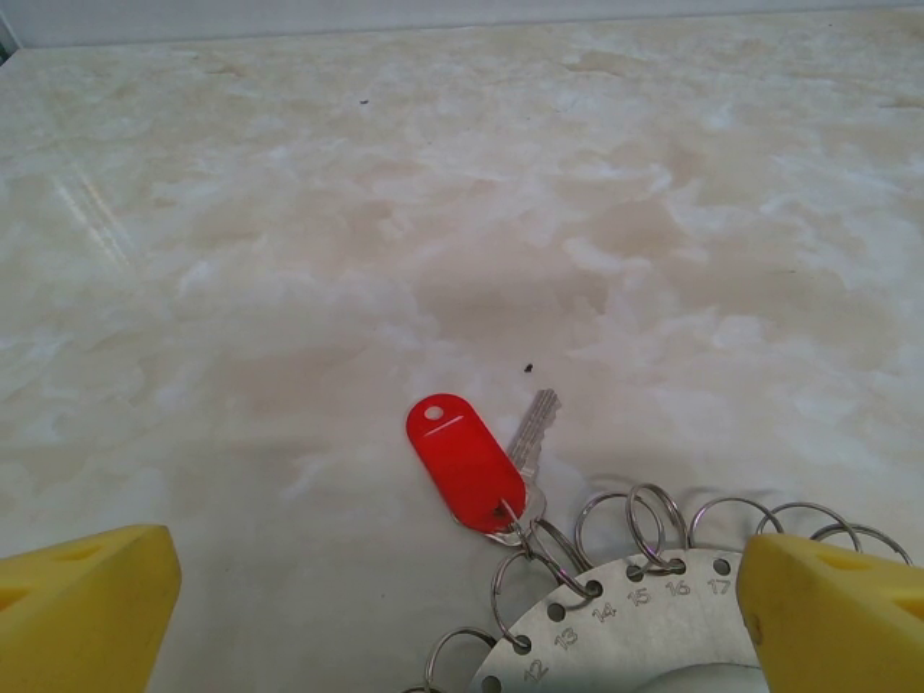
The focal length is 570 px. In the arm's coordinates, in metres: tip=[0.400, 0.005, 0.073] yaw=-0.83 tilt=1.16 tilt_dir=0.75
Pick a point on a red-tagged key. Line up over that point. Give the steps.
Red-tagged key: at (465, 459)
Going straight down, the gripper lands at: (457, 647)
Error right in the picture ≈ 0.002 m
Error up in the picture ≈ 0.051 m
Picture right, in the arm's axes = (cos(yaw), sin(yaw)) = (cos(-0.83), sin(-0.83)) = (0.675, -0.738)
Picture up, in the arm's axes = (-sin(yaw), cos(yaw)) = (0.738, 0.675)
Move = error right × picture right + error up × picture up = 0.002 × (0.675, -0.738) + 0.051 × (0.738, 0.675) = (0.039, 0.033) m
Goal = tip + move = (0.400, 0.005) + (0.039, 0.033) = (0.439, 0.038) m
Length of the move = √(0.039² + 0.033²) = 0.051 m
Lined up already (within 0.02 m)? 0.051 ≥ 0.02, so no
